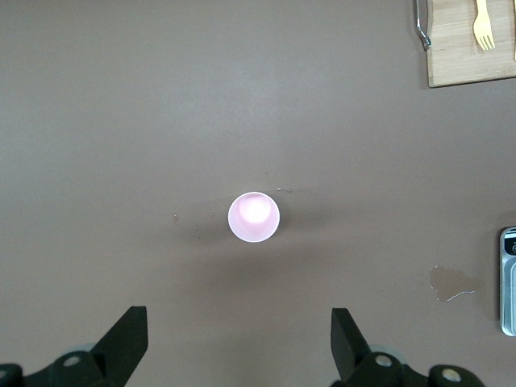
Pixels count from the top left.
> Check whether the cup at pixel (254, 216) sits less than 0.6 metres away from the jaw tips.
Yes
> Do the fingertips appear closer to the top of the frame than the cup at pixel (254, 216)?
No
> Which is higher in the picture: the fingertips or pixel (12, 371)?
The fingertips
